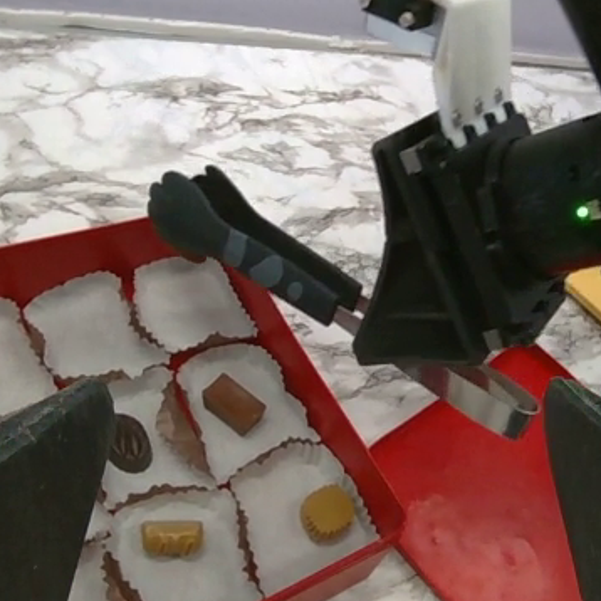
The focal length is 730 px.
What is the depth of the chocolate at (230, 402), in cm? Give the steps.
Real size ≈ 3.8 cm
Endpoints: (209, 385), (258, 424)
Size in pixels = sqrt((258 - 209)^2 + (424 - 385)^2) = 63 px
Depth = focal length * real size / size in pixels = 730 * 3.8 / 63 = 44.0 cm
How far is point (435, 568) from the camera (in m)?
0.428
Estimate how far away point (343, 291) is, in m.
0.372
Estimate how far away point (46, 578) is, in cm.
11.6
